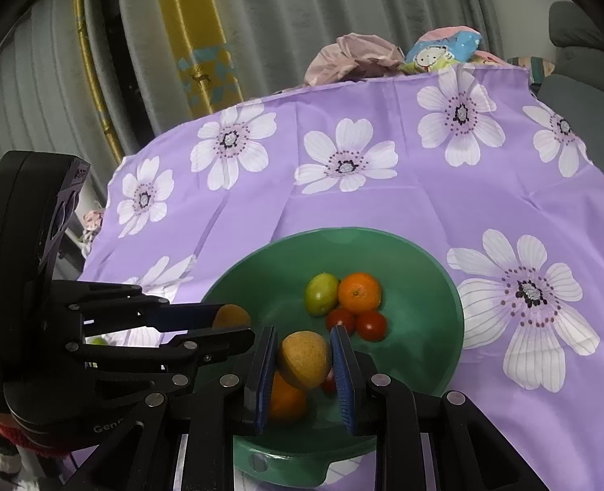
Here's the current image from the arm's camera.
> Which is more close to camera, the spot at pixel (343, 179) or the spot at pixel (179, 254)?
The spot at pixel (179, 254), it seems.
> Which is more close to camera, the spot at pixel (189, 417) or the spot at pixel (165, 214)?
The spot at pixel (189, 417), it seems.
> Which is more close to camera, the spot at pixel (275, 157) or the spot at pixel (452, 258)?
The spot at pixel (452, 258), it seems.
> Estimate the distance between the camera and the spot at pixel (475, 197). Answer in mm. No need to be exact.
That's 386 millimetres.
> Any idea how far the spot at pixel (189, 417) is from the spot at pixel (343, 179)? Answer in mm. No need to be exact.
Looks like 509 millimetres.
